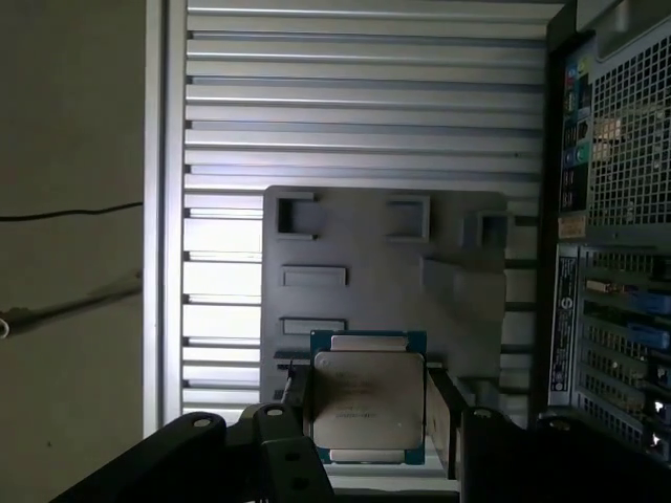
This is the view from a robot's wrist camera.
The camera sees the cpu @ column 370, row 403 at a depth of 158 mm.
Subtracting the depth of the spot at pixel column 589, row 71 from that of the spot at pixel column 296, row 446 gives -221 mm.
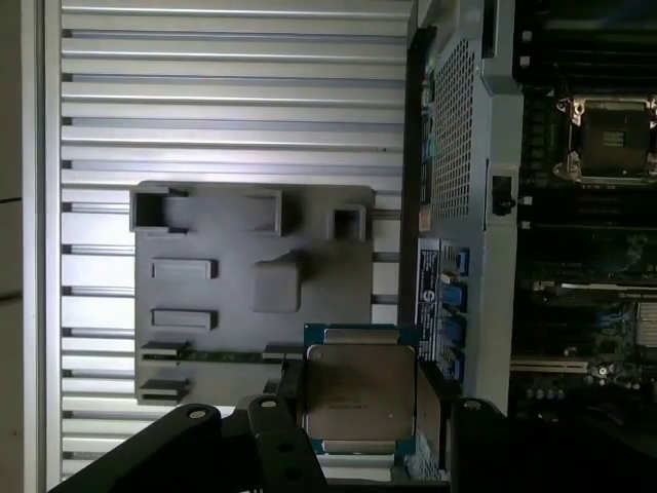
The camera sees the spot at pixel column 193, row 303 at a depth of 373 mm.
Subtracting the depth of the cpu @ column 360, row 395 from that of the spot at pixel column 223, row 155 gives 216 mm.
